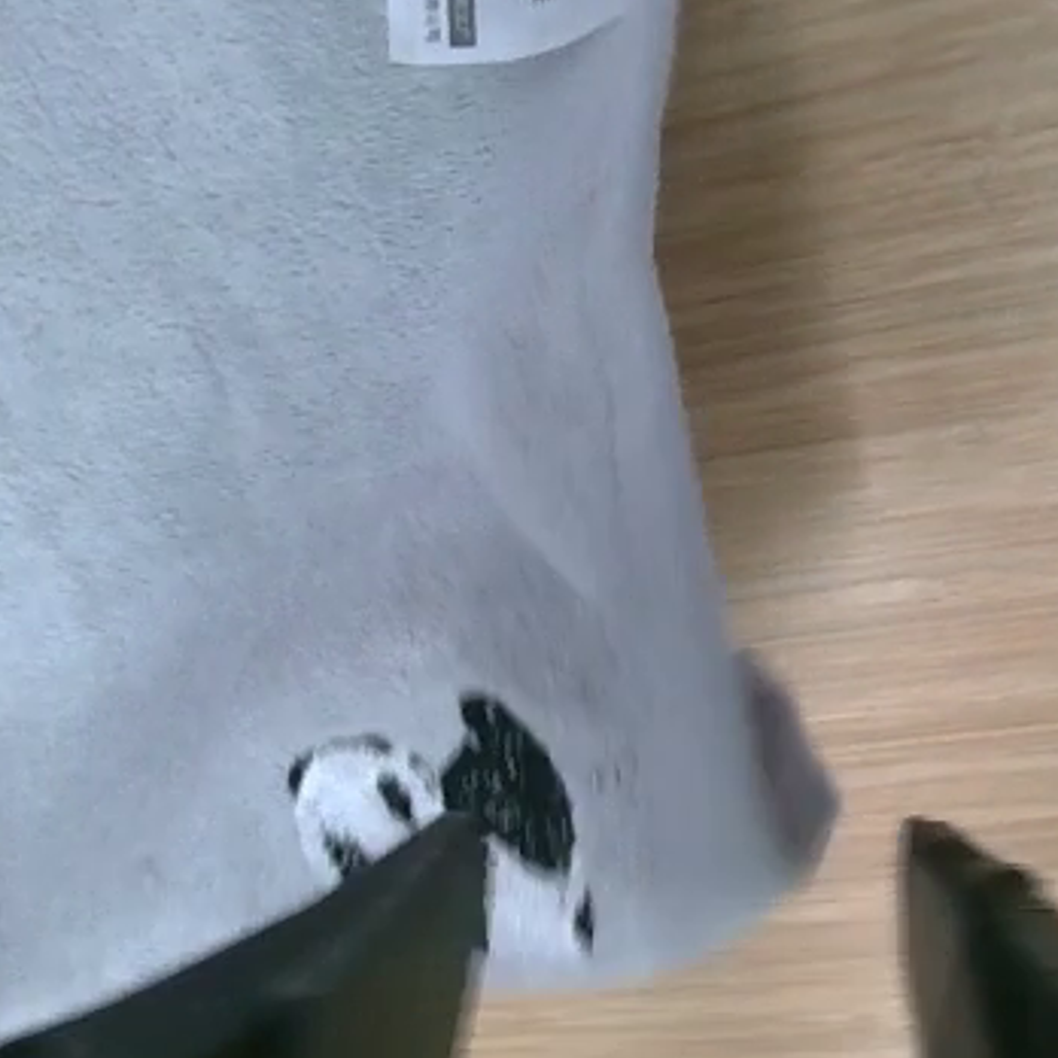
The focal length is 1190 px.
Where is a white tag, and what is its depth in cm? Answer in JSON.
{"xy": [454, 13], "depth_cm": 17.5}
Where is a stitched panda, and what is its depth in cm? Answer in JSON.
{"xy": [369, 795], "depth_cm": 23.0}
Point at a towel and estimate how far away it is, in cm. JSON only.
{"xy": [220, 506], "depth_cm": 21.8}
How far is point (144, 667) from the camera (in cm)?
23.9
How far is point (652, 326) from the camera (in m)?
0.188
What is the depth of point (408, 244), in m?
0.192
